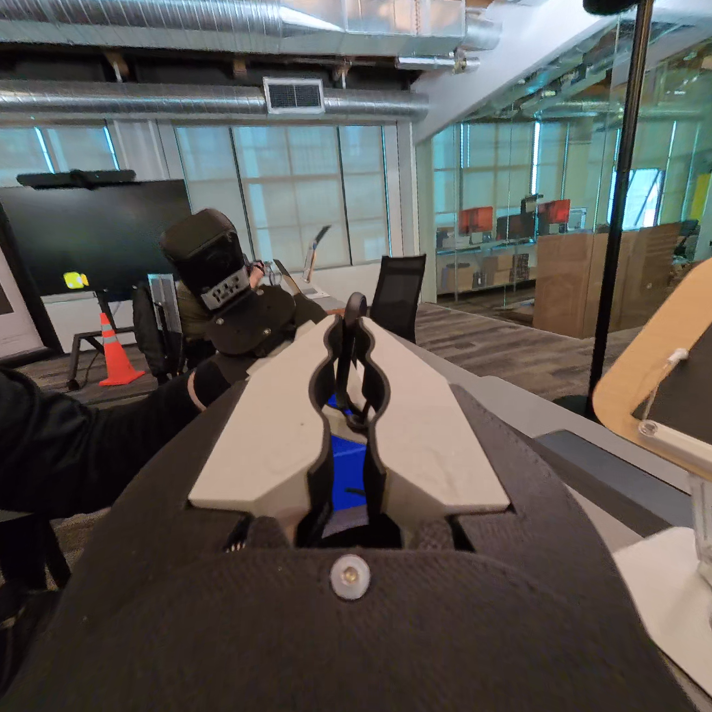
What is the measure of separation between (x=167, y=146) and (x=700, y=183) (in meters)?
6.505

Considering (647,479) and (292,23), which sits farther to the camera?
(292,23)

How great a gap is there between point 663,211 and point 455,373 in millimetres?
5210

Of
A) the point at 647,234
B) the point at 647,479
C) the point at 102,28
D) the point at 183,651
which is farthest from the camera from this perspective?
the point at 647,234

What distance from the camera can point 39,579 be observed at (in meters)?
0.490

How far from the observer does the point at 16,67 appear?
328.0 cm

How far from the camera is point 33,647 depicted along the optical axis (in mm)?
326

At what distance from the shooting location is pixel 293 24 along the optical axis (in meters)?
2.525

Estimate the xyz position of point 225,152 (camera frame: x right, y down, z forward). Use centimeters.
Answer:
(-182.2, -281.5, 445.0)

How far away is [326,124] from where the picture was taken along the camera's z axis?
186.10 inches

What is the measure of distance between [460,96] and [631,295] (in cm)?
290.6

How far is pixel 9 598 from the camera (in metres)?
0.373

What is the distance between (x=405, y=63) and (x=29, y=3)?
2.929 meters

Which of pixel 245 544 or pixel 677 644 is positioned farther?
pixel 677 644

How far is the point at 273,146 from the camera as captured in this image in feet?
15.104

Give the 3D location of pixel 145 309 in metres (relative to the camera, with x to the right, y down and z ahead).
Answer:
(-1.356, -0.295, 2.055)

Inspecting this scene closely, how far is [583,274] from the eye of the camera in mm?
2911

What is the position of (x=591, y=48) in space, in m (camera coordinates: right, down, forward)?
(2.429, -3.184, 3.420)

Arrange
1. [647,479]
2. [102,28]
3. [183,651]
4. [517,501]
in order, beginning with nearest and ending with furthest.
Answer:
1. [183,651]
2. [517,501]
3. [647,479]
4. [102,28]

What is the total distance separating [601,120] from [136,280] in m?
6.453

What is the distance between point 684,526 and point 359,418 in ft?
1.505

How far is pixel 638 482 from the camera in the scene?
47.3cm
